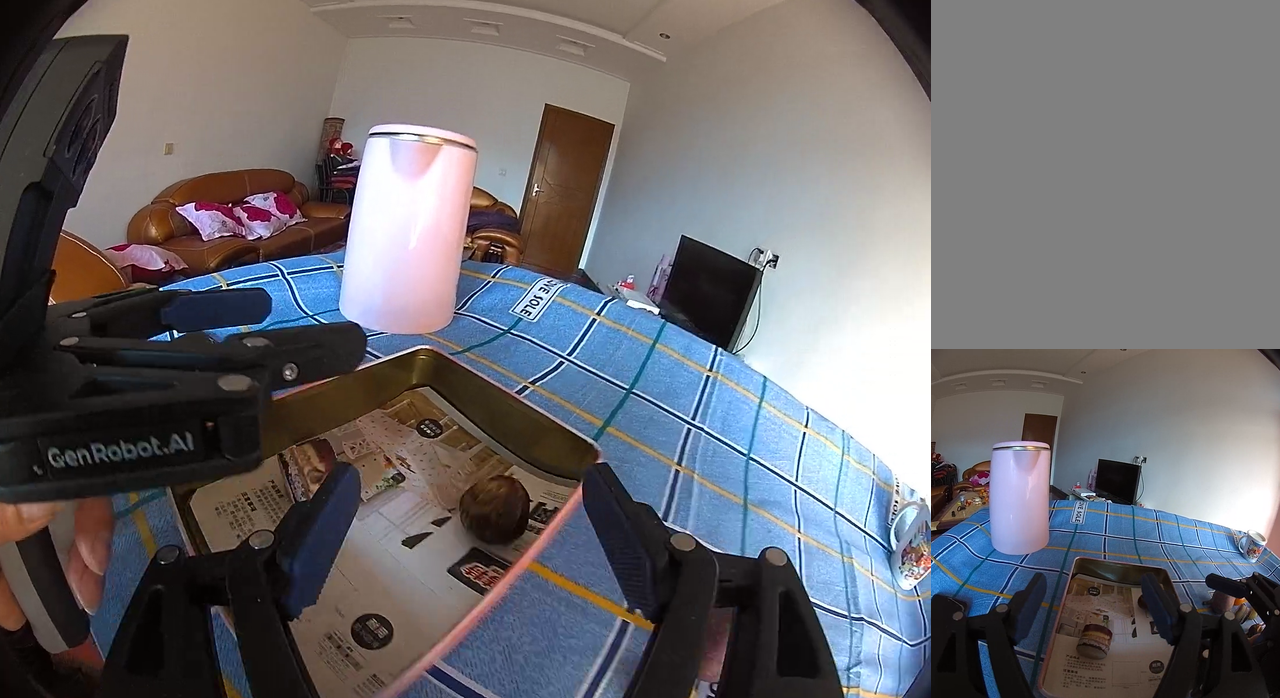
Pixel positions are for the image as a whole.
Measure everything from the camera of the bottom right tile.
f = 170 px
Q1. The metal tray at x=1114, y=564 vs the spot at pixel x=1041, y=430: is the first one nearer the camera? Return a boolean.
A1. true

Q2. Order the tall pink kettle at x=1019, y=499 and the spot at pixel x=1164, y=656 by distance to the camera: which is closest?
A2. the spot at pixel x=1164, y=656

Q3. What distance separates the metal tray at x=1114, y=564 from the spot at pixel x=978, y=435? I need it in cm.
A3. 429.2 centimeters

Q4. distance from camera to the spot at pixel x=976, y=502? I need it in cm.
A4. 137.8 centimeters

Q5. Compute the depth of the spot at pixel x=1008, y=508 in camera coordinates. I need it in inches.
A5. 10.2 inches

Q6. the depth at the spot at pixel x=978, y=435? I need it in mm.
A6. 2546 millimeters

